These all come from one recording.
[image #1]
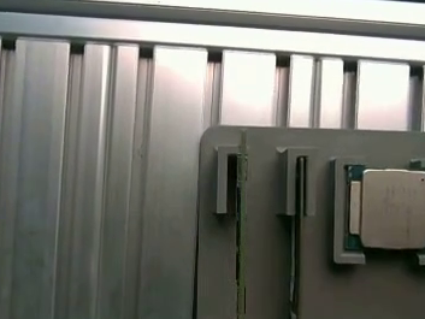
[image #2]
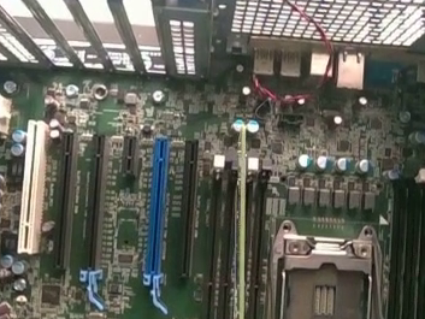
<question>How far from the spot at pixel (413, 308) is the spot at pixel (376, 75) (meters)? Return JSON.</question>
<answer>{"value_m": 0.162}</answer>
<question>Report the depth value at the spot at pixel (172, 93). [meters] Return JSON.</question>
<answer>{"value_m": 0.332}</answer>
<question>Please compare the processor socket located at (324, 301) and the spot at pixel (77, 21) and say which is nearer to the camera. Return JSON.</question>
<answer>{"value": "spot at pixel (77, 21)"}</answer>
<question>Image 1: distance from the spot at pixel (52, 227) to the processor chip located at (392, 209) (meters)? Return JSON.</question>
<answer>{"value_m": 0.190}</answer>
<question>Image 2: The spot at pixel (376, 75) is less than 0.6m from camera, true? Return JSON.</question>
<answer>{"value": true}</answer>
